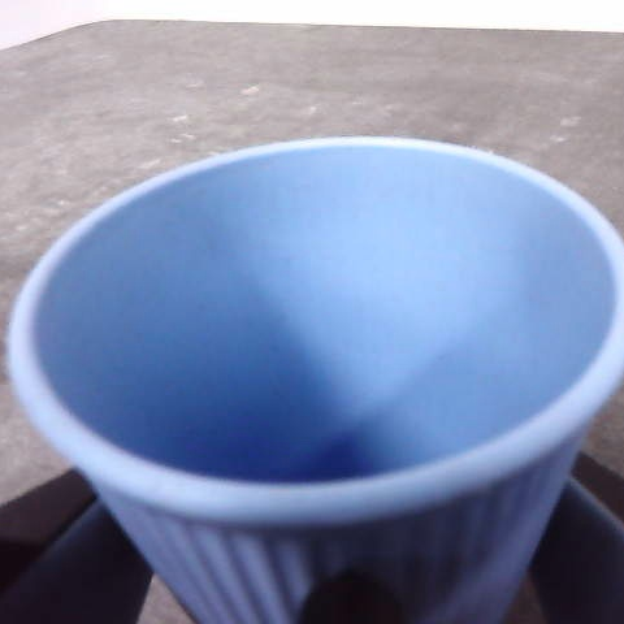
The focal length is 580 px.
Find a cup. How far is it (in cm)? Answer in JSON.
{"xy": [321, 360], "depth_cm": 12.6}
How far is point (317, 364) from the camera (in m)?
0.127
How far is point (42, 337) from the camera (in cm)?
7.3
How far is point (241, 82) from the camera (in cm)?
51.8
